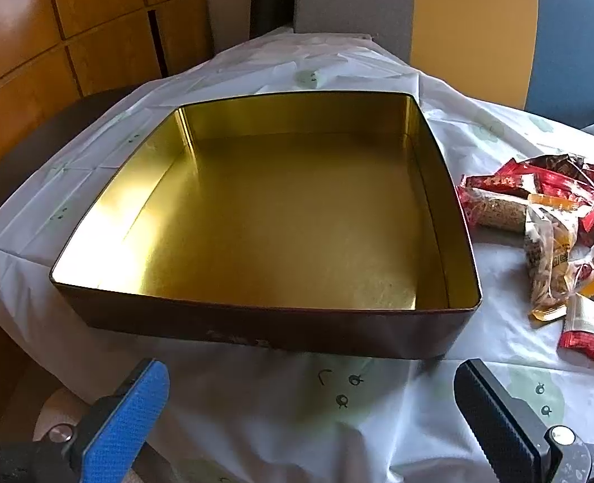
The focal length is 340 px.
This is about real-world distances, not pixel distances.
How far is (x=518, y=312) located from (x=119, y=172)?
13.72 inches

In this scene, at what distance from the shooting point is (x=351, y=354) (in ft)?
0.610

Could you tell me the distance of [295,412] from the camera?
0.169m

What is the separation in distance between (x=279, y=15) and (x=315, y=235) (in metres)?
1.055

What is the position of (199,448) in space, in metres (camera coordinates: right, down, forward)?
(-0.058, 0.120, 0.169)

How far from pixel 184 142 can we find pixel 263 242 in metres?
0.207

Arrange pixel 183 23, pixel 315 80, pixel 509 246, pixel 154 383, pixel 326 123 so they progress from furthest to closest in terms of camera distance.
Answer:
pixel 183 23 > pixel 315 80 > pixel 326 123 > pixel 509 246 > pixel 154 383

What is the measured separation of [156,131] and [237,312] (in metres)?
0.262

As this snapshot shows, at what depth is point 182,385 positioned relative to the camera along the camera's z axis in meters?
0.188

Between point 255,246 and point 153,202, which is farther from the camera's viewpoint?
point 153,202

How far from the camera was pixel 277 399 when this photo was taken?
0.175 meters

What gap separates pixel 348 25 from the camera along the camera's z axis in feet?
2.908

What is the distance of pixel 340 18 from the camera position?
881 millimetres

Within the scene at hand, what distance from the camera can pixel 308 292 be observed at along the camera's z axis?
231 millimetres

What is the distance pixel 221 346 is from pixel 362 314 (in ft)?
0.317

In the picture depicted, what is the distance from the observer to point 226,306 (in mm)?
166

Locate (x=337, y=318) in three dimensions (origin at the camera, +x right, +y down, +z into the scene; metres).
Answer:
(0.019, 0.037, 0.160)

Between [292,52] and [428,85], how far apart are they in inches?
14.12

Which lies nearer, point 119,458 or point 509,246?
point 119,458

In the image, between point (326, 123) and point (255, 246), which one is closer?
point (255, 246)

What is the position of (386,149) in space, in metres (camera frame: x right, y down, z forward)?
(0.095, -0.099, 0.351)

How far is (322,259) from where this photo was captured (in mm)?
252

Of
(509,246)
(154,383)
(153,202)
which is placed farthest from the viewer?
(153,202)
